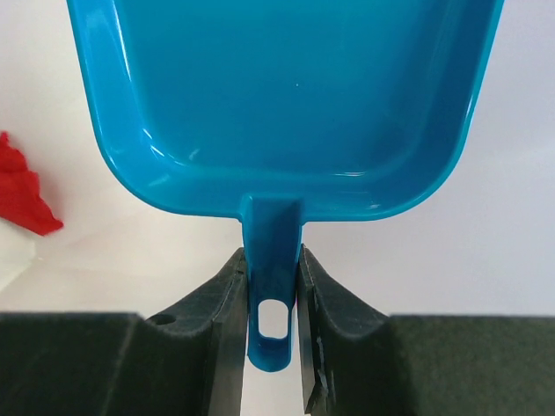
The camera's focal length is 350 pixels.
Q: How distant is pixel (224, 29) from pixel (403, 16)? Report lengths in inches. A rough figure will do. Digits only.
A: 2
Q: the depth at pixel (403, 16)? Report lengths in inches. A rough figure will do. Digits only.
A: 4
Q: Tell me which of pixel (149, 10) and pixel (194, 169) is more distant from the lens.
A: pixel (194, 169)
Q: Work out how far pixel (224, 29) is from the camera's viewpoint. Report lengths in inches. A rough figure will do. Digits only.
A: 4
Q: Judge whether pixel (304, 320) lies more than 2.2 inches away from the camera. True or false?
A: true
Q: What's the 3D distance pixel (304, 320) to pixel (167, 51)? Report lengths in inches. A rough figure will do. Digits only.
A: 4
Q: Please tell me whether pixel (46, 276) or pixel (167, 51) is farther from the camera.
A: pixel (46, 276)
